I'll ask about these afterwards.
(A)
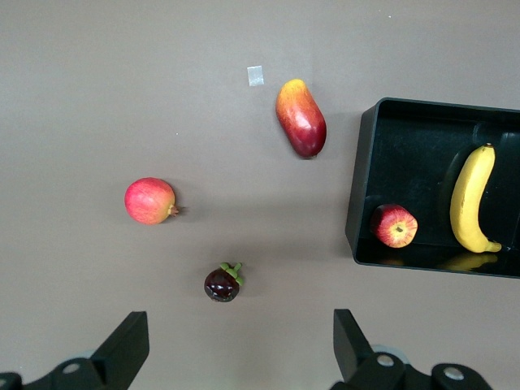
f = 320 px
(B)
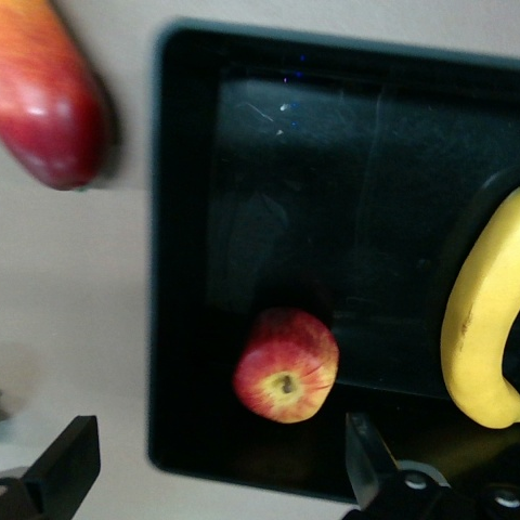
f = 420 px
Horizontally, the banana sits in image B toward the right.
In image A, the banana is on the right.
